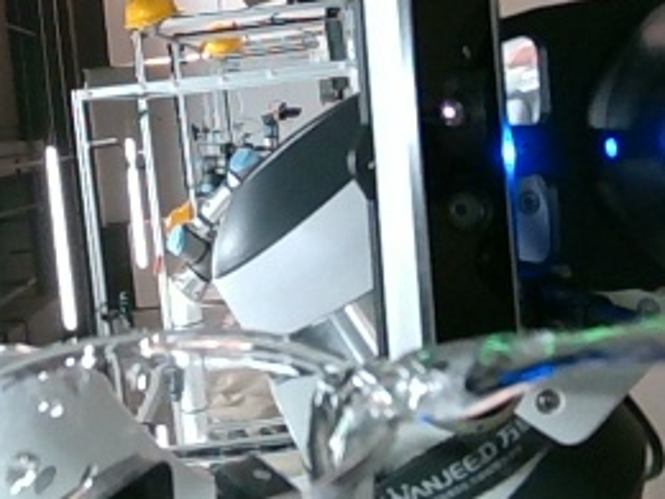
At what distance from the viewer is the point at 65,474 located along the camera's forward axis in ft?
0.417

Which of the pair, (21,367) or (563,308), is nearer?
(21,367)

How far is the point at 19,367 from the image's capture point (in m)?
0.133

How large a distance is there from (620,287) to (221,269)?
0.126 metres

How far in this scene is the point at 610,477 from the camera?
0.287 m

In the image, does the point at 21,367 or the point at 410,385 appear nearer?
the point at 21,367

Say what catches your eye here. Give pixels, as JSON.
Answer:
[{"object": "beaker", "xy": [185, 495]}]

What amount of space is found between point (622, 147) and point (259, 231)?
0.395 feet

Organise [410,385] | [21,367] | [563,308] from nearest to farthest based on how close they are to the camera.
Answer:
[21,367] → [410,385] → [563,308]

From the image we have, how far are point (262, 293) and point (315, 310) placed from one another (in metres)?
0.016

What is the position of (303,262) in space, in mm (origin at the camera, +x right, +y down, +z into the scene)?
(-8, 3, 276)

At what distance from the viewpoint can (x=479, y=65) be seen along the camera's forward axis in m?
0.184

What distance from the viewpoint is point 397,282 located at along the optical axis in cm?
19.3

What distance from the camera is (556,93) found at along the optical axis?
199 mm

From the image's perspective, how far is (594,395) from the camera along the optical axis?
23.5cm

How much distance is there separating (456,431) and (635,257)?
0.066 meters

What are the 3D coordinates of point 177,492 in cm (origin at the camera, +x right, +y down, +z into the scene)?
(-2.0, 3.1, 13.1)

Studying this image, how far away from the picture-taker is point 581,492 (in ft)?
0.929
